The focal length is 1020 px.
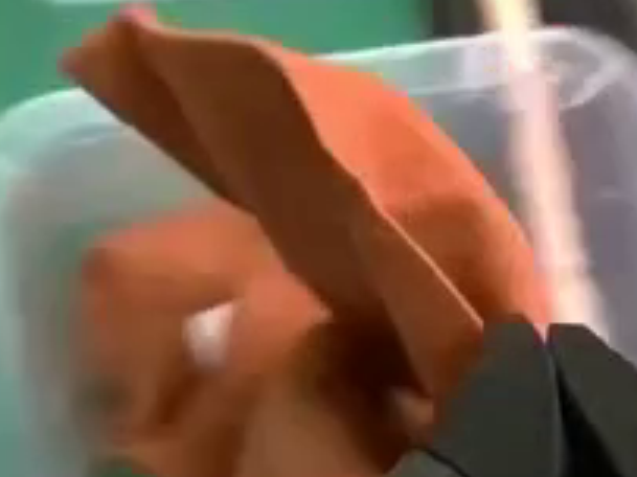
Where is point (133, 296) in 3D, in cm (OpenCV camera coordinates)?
(-4.2, 1.3, 24.5)

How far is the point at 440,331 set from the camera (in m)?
0.11

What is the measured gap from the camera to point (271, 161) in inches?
4.98

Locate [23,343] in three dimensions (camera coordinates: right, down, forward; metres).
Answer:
(-0.063, 0.023, 0.233)

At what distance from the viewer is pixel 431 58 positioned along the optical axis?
26.2cm

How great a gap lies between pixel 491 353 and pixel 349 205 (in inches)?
1.31

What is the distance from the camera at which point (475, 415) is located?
8.0 cm

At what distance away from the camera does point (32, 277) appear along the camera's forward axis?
0.793 ft

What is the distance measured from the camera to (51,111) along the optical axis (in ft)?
0.81

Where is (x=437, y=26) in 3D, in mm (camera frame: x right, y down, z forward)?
(51, -89, 419)

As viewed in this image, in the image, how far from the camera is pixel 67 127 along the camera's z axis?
9.75 inches

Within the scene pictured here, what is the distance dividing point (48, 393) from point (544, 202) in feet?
0.46

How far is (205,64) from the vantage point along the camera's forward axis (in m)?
0.12

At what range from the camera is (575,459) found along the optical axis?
3.19 inches
